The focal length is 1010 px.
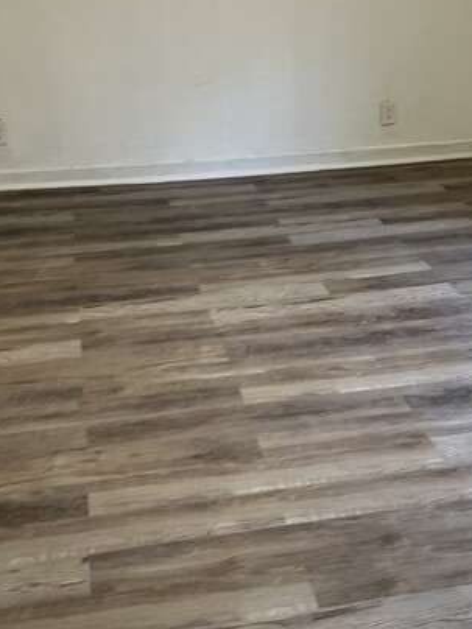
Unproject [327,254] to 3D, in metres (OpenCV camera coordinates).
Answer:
(0.35, -0.23, 3.81)

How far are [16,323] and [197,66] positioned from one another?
1.84 m

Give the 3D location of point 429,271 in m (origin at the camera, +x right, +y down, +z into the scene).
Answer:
(0.70, -0.16, 3.62)

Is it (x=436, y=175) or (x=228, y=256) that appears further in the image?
(x=436, y=175)

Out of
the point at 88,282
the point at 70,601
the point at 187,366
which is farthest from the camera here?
the point at 88,282

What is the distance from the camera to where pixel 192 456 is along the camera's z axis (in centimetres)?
254

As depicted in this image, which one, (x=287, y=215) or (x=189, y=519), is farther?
(x=287, y=215)

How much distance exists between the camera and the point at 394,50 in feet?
15.7

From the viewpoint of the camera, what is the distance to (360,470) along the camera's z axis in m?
2.45

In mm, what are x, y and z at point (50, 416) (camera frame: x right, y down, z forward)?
(-493, 271, 2752)

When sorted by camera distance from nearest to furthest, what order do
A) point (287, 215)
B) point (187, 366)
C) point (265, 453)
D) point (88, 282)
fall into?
point (265, 453)
point (187, 366)
point (88, 282)
point (287, 215)

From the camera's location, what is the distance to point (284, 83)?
186 inches

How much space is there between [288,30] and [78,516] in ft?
9.78

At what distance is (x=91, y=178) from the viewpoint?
15.6ft

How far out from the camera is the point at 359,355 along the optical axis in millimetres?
3017

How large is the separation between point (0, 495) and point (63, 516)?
183 mm

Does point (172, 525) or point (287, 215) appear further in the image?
point (287, 215)

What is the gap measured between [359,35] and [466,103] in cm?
69

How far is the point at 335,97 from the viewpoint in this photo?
190 inches

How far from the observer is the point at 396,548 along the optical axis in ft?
7.11

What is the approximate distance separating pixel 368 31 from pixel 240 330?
216cm

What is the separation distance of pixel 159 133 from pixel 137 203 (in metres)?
0.44

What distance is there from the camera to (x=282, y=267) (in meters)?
3.70
